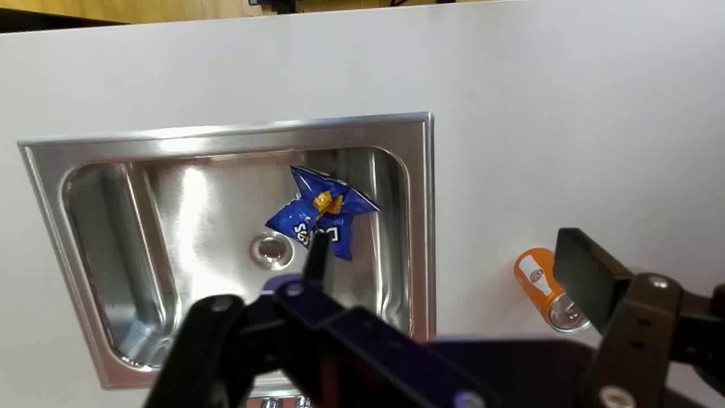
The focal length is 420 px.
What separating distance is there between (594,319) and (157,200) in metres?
0.603

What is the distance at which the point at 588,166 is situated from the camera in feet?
1.689

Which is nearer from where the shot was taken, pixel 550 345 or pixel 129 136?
pixel 550 345

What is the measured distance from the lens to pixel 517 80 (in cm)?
47.6

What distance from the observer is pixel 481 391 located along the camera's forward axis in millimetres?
72

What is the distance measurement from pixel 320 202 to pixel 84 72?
30.6 cm

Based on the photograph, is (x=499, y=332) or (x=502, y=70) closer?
(x=502, y=70)

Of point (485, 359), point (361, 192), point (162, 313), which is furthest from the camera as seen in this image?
point (162, 313)

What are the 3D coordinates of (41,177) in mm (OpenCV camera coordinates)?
(-378, -33, 486)

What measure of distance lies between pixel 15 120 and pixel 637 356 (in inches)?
24.30

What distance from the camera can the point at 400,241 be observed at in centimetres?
58.0

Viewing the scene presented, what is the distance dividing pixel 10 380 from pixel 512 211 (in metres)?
0.750

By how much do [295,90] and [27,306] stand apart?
470 millimetres

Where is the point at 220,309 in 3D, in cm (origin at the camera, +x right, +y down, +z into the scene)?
(-3.7, 2.6, 10.5)

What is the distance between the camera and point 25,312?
56.5 centimetres

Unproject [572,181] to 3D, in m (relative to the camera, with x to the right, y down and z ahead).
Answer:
(0.259, -0.031, 0.522)

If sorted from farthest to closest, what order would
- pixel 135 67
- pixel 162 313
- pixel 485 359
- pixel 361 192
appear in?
1. pixel 162 313
2. pixel 361 192
3. pixel 135 67
4. pixel 485 359

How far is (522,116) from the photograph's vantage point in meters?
0.491

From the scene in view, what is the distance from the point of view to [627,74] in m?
0.476

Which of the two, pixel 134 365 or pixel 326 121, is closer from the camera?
pixel 326 121

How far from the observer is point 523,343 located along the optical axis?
3.77 inches

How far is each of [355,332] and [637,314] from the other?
2.53 inches

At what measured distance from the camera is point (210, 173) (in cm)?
59.1
